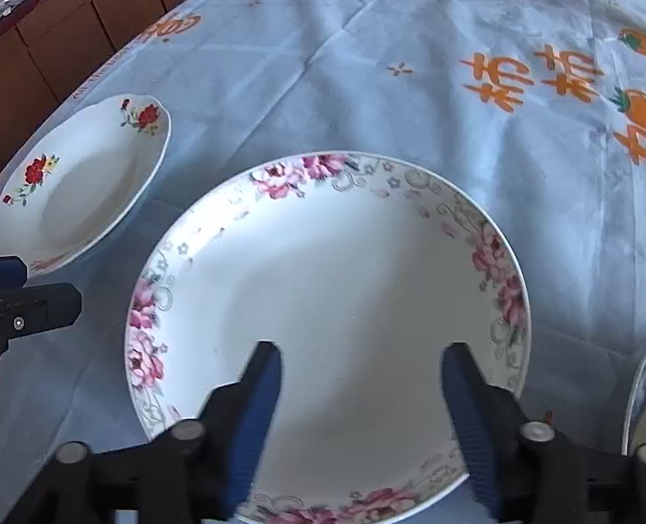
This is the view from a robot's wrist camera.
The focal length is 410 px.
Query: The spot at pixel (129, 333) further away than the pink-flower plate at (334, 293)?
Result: no
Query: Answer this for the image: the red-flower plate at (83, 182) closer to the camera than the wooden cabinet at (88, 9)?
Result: yes
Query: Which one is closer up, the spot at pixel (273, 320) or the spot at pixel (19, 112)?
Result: spot at pixel (273, 320)
